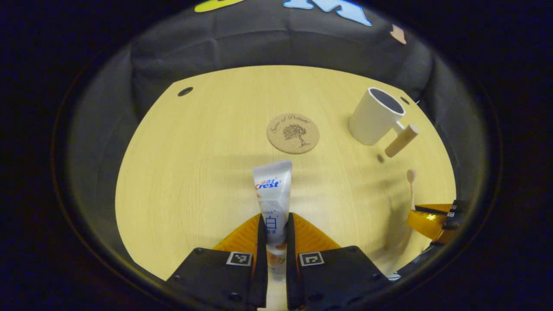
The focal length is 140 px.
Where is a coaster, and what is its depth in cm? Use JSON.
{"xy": [292, 131], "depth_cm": 25.6}
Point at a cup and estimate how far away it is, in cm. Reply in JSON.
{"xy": [379, 112], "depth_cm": 17.0}
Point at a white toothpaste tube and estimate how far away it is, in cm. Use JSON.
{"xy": [277, 210], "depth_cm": 11.6}
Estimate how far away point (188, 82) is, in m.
0.39
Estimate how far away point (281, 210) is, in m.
0.12
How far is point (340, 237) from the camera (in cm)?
15.9
